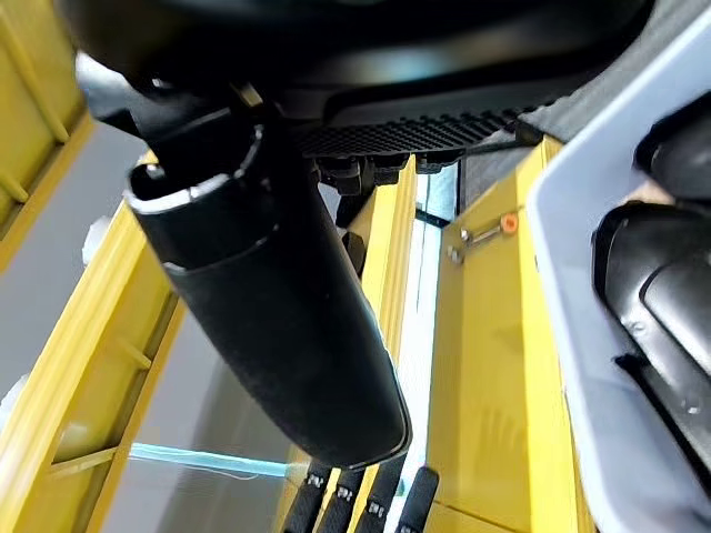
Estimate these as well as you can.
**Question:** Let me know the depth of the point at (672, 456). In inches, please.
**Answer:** 10.8 inches

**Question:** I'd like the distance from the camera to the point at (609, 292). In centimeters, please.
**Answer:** 36.3 centimeters

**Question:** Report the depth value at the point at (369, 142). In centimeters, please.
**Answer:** 6.5 centimeters

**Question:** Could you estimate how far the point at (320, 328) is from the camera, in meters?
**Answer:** 0.060 meters

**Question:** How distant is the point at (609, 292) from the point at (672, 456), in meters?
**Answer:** 0.161 meters

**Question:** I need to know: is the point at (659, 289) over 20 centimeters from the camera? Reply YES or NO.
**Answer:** YES

